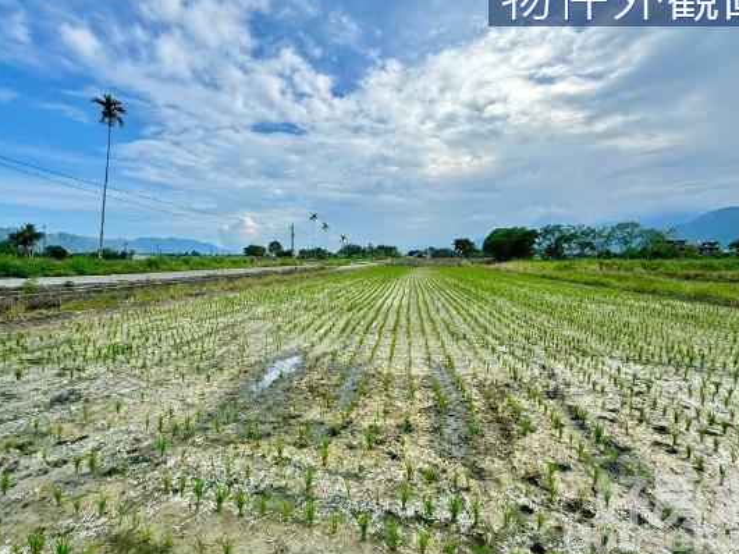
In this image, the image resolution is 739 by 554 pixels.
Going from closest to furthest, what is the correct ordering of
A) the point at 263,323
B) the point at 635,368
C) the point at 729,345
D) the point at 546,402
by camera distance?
the point at 546,402 → the point at 635,368 → the point at 729,345 → the point at 263,323

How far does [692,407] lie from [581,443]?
2643mm

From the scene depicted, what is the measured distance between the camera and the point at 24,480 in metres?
4.02

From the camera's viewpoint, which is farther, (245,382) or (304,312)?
(304,312)

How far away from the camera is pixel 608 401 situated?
21.8 ft

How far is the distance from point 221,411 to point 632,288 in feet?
91.7

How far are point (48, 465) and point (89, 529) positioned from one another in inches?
55.7

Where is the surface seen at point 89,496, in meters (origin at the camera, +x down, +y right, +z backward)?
(1.94, -2.47, -3.80)

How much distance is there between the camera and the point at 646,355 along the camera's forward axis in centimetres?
964

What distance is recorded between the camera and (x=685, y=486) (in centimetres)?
420

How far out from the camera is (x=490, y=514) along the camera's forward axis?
3.70m

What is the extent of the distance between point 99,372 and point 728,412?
996 cm

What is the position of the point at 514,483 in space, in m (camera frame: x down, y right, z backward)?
(2.02, 1.41, -4.21)

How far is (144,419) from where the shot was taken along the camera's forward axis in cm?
553

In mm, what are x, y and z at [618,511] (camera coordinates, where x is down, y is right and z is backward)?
(2056, 2177, -3781)

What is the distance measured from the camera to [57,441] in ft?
15.8

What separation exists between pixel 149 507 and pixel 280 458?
132cm

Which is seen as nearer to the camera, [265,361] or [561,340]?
[265,361]

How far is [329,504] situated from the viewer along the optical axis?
3.79 metres

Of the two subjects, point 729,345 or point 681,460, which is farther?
point 729,345

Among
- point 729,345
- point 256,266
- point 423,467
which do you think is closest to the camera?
point 423,467

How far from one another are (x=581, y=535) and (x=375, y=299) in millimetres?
17586

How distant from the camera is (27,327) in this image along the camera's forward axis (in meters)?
11.7
